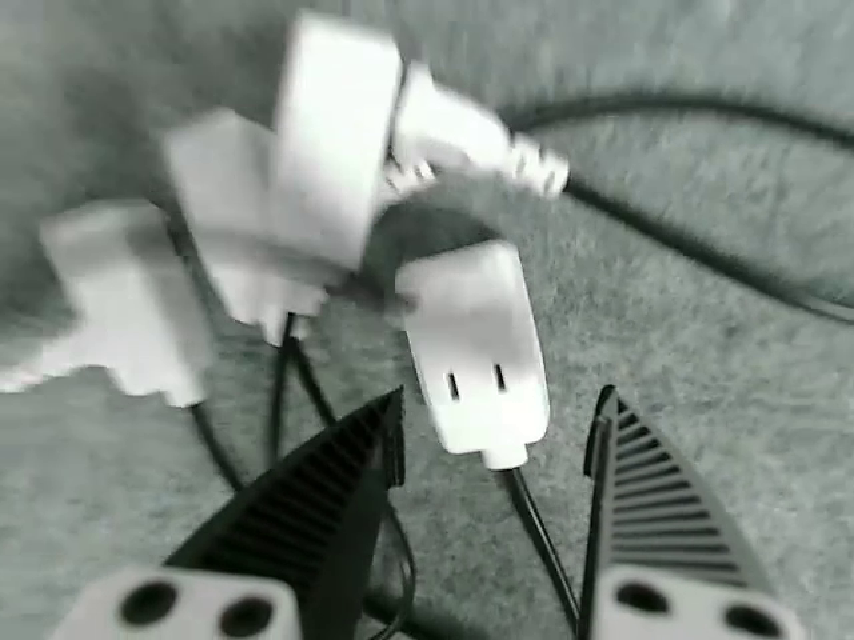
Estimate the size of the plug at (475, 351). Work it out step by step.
Physical size: about 5.5 cm
Edges: (452, 251), (502, 468)
Apparent size = sqrt((502 - 452)^2 + (468 - 251)^2) = 223 px
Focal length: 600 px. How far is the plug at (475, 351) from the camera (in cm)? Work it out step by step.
Distance = focal length * physical size / apparent size = 600 * 5.5 / 223 = 14.8 cm
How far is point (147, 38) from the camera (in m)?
0.165
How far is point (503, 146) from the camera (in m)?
0.136
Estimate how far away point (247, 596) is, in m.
0.073
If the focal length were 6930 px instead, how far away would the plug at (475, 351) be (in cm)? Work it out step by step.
Distance = focal length * physical size / apparent size = 6930 * 5.5 / 223 = 170.9 cm
